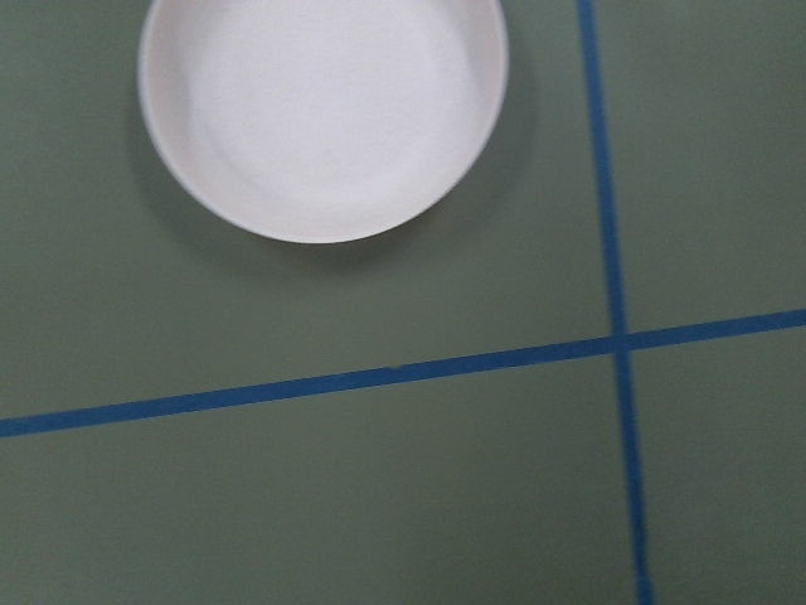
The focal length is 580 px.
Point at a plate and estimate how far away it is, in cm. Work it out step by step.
Location: (317, 120)
Edges: (145, 121), (495, 121)
Size in pixels = 495 - 145 = 350 px
Actual size ~ 19.5 cm
Depth = focal length * actual size / size in pixels = 580 * 19.5 / 350 = 32.3 cm
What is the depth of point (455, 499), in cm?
34.5
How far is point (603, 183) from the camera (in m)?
0.36
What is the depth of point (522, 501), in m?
0.35
